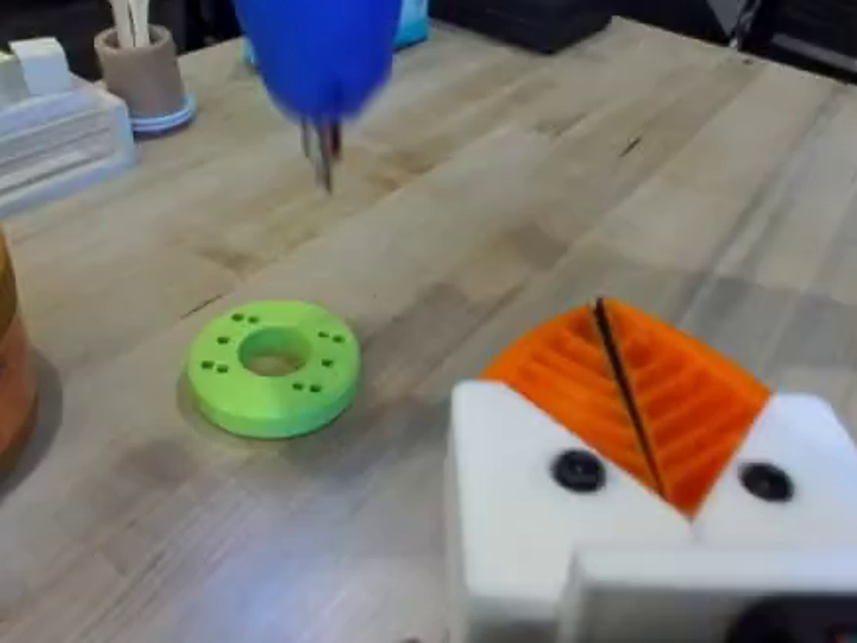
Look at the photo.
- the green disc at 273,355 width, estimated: 8.7 cm
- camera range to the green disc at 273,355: 39.1 cm
